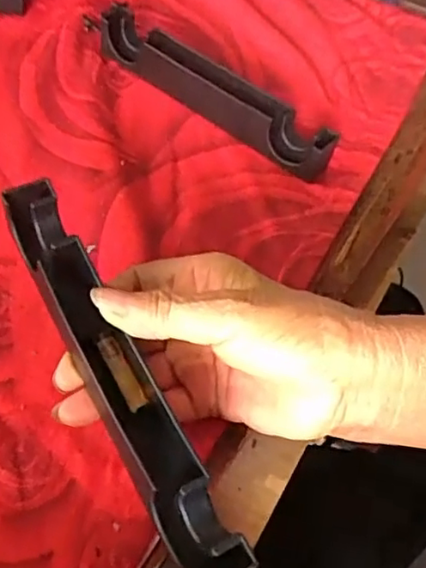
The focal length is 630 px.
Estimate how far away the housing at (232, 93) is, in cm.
45.4
